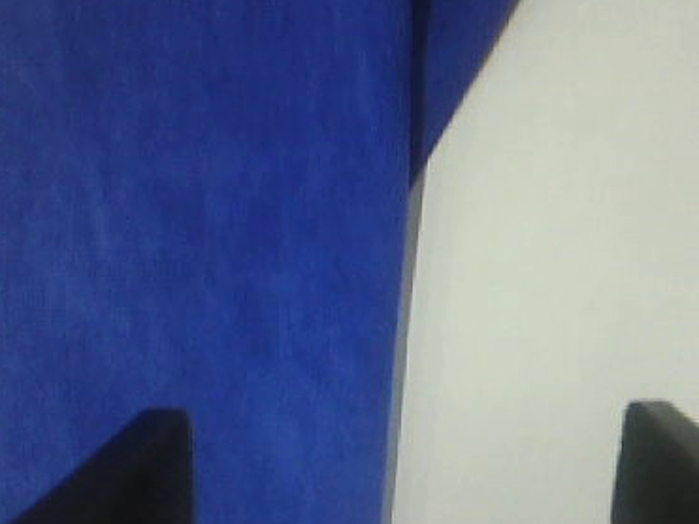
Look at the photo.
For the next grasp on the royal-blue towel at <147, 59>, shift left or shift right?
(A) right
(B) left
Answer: B
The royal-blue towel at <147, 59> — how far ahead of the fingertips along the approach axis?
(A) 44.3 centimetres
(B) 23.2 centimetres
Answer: B
